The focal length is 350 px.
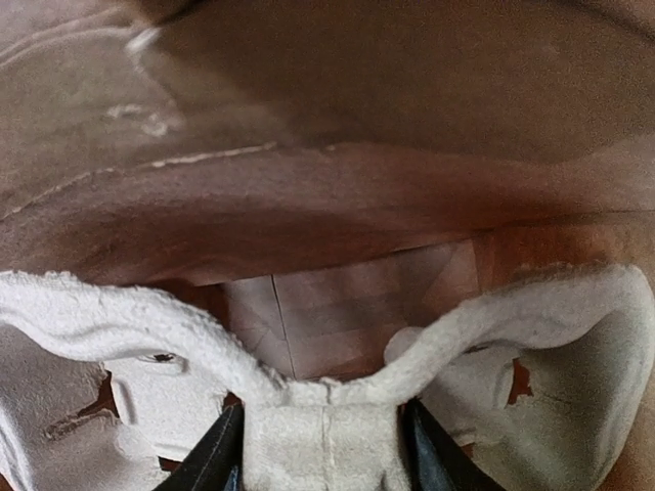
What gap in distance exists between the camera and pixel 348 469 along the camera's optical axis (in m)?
0.057

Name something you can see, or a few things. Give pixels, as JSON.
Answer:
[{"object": "beige moulded-pulp cup carrier", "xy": [573, 331]}]

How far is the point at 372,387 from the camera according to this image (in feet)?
0.213

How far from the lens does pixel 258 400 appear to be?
2.54 inches

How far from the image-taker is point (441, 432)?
2.90 inches

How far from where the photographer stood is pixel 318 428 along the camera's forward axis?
0.061 metres

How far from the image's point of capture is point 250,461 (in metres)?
0.059

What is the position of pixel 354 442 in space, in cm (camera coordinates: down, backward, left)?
(3.8, -6.0, -0.7)

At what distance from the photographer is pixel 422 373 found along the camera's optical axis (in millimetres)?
64

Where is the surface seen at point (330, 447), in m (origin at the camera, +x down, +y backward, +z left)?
(0.039, -0.059, -0.002)

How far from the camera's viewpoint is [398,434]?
62mm
